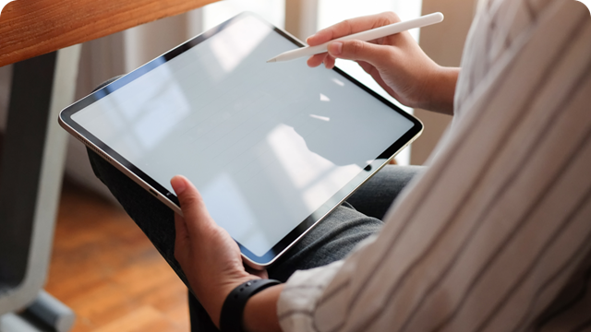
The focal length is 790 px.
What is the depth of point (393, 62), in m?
0.712
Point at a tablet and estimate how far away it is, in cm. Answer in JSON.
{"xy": [245, 132], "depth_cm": 65.3}
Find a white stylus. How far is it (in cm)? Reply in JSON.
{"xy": [363, 36], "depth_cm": 68.7}
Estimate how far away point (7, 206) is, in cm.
91.7
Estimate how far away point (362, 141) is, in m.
0.678
